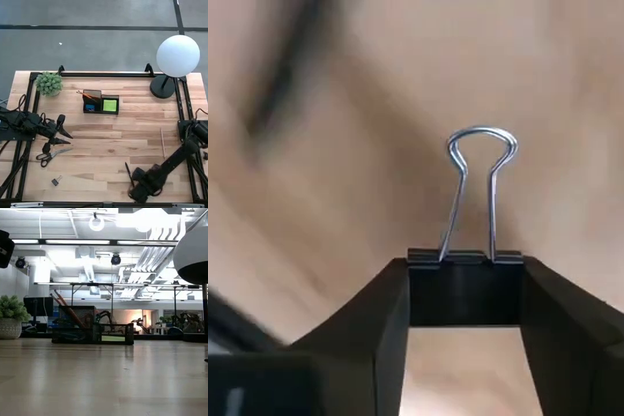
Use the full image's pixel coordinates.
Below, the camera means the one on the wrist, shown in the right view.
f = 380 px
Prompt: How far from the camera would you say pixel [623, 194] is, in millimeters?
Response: roughly 115 millimeters

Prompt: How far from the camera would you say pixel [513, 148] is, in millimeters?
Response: roughly 108 millimeters

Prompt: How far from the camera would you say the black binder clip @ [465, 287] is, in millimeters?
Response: roughly 99 millimeters

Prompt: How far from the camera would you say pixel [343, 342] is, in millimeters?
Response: roughly 61 millimeters

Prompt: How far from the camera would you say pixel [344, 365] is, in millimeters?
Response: roughly 47 millimeters

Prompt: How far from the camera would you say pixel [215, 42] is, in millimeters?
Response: roughly 95 millimeters

